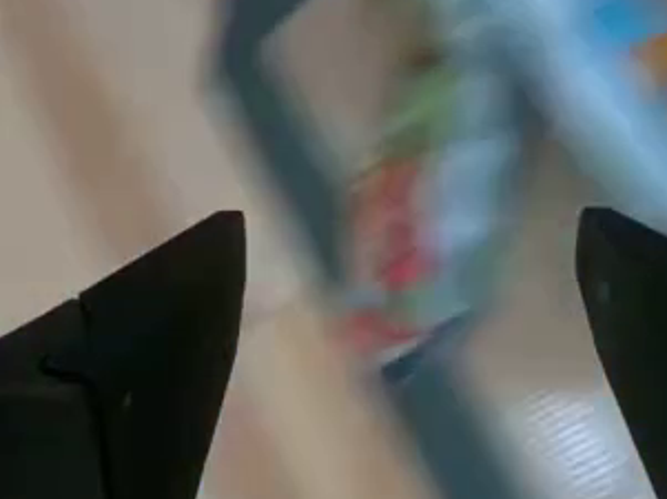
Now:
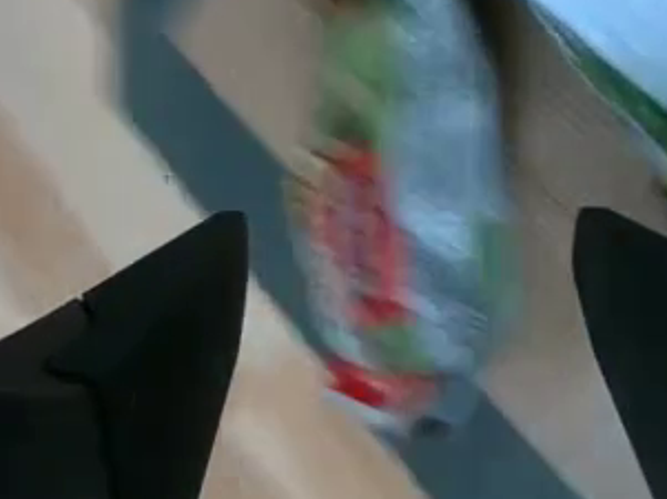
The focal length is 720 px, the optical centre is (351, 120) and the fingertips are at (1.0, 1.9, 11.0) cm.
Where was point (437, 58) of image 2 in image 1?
[485, 108]
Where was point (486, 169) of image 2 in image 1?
[507, 191]
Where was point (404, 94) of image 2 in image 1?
[452, 127]
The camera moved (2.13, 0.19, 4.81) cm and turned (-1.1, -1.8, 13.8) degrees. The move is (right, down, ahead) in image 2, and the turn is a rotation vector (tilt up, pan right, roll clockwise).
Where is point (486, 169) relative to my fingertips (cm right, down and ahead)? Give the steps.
In image 1: (507, 191)
Lens distortion: small
With the camera's turn undone = (507, 191) rotated by (1.1, 1.8, -13.8) degrees = (541, 135)
Disparity in x = 541 - 486 = 55 px
Pixels from centre = 541 - 351 = 190 px
Depth = (focal length * move right - pixels from centre * move ahead) / disparity = (720 * 2.13 - 190 * 4.81) / 55 = (1533.6 - 913.9) / 55 = 619.7 / 55 = 11.3 cm
Right of the camera = (x - centre x) * depth / focal length = (486 - 351) * 11.3 / 720 = 2.1 cm
Down from the camera = (y - centre y) * depth / focal length = (169 - 120) * 11.3 / 720 = 0.8 cm
From the fingertips = (right, down, depth) - fingertips = (2.1, 0.8, 11.3) - (1.0, 1.9, 11.0) = (1.1, -1.1, 0.3) cm
Is that point where the fingertips would close? maybe
